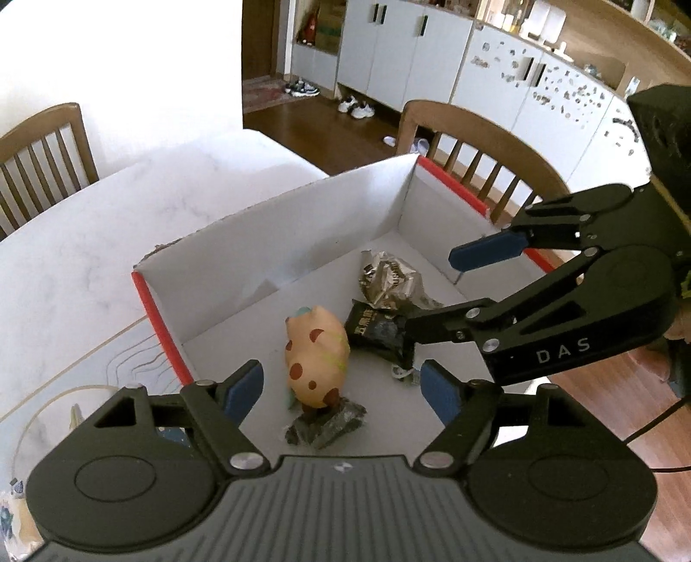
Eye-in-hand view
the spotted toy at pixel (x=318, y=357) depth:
227 mm.
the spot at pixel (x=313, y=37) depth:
2031 mm.
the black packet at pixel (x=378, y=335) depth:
269 mm.
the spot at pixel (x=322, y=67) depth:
2147 mm.
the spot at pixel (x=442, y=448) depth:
63 mm.
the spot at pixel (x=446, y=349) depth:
304 mm.
